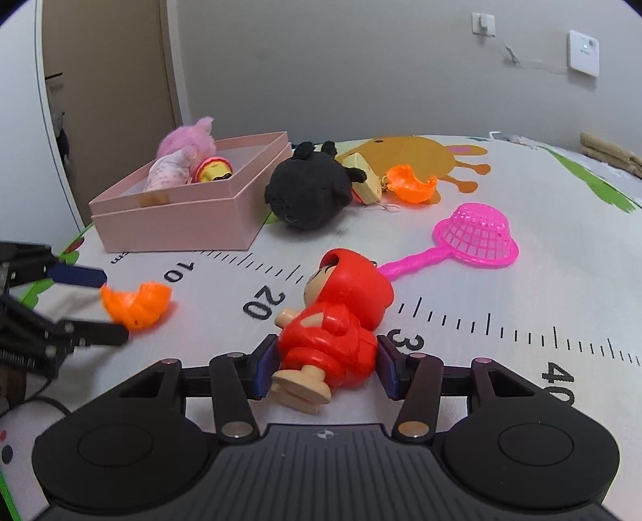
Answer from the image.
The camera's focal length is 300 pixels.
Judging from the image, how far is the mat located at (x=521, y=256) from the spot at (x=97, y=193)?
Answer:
1548 millimeters
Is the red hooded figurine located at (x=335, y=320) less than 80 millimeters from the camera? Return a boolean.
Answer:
False
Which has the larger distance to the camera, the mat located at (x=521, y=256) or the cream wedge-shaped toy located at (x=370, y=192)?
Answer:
The cream wedge-shaped toy
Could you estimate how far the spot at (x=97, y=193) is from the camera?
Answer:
1079 millimeters
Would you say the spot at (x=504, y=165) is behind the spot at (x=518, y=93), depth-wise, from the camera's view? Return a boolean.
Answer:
False
